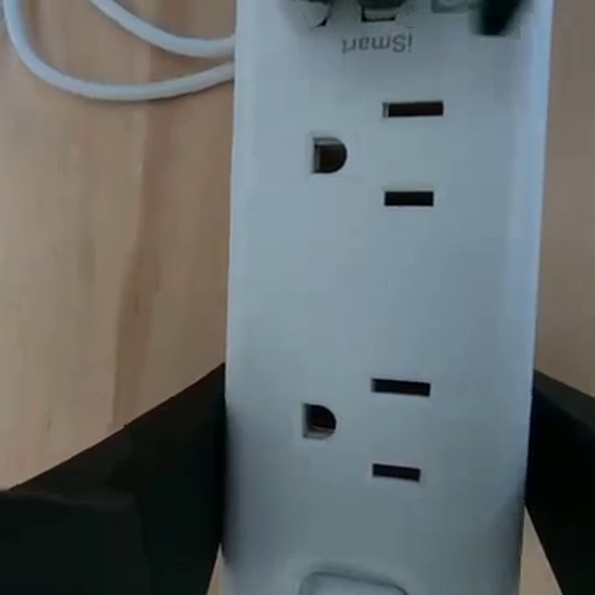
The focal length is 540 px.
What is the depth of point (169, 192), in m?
0.130
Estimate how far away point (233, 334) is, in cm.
8.2
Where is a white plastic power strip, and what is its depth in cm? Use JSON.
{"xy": [384, 273], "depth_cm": 7.5}
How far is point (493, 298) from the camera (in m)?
0.072
